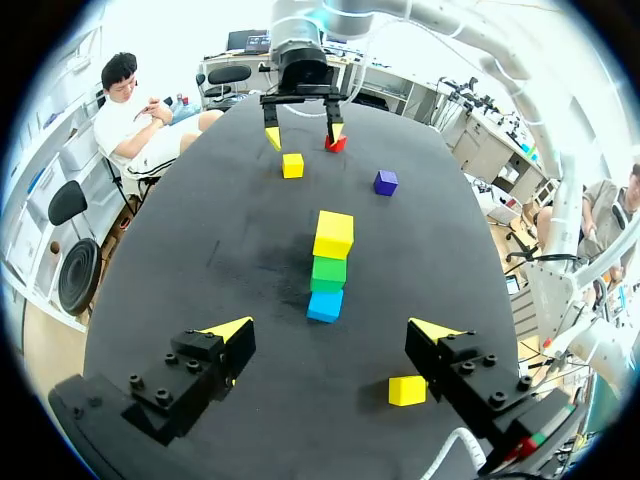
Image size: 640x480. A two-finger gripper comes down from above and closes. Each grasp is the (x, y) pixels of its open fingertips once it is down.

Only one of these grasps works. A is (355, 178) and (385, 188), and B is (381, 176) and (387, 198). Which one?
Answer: B

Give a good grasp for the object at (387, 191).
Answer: [[363, 181], [403, 193]]

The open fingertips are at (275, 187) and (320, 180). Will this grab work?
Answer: No

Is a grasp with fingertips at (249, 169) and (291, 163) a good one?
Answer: No

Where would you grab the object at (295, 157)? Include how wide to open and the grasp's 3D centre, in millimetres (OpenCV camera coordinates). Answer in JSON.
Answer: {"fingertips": [[276, 171], [307, 169]], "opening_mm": 52, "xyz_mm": [-62, -125, 334]}

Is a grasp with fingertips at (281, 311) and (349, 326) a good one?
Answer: No

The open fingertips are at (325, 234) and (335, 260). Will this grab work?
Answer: No

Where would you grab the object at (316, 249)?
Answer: [[292, 254], [363, 268]]

